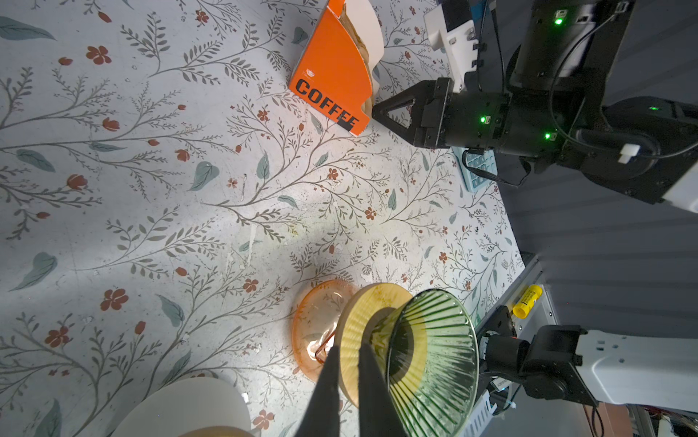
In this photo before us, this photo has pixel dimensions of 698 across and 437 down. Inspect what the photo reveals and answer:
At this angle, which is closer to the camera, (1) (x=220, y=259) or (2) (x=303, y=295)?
(1) (x=220, y=259)

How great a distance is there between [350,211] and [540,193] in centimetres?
49.5

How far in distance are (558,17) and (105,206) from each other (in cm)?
39.6

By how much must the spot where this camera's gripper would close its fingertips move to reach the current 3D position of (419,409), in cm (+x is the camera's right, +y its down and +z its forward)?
(5.6, 9.0, 10.0)

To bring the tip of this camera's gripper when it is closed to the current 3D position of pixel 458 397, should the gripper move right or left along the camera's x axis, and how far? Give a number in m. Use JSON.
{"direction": "right", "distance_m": 0.087}

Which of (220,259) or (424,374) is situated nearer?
(424,374)

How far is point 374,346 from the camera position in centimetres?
18.8

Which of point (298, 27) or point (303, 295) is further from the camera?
point (298, 27)

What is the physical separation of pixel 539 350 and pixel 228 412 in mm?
400

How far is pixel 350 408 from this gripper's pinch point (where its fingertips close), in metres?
0.26

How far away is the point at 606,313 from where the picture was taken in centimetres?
53.7

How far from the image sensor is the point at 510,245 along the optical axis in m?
0.55

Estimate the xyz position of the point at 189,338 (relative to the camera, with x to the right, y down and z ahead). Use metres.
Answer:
(-0.144, 0.101, 0.222)

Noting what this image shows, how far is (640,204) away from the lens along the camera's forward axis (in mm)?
449

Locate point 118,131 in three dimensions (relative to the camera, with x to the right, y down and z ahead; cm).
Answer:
(-20.5, -7.2, 21.7)

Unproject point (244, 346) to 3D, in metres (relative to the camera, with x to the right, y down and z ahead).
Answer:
(-0.104, 0.118, 0.244)

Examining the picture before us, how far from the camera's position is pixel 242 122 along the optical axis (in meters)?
0.28

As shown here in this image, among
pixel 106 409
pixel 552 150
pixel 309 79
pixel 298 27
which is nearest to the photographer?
pixel 106 409

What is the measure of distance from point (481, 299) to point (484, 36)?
394mm

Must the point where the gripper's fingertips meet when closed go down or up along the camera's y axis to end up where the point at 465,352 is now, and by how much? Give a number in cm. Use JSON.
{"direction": "down", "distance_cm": 5.1}

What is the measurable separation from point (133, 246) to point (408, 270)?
0.33m

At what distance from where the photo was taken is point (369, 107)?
30.8 centimetres

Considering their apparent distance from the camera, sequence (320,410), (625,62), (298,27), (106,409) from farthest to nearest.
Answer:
(625,62) → (298,27) → (106,409) → (320,410)

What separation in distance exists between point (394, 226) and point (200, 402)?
0.29 metres

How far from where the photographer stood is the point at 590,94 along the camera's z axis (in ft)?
0.67

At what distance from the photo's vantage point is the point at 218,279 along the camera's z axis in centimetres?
24.1

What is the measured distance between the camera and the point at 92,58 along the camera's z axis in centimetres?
21.6
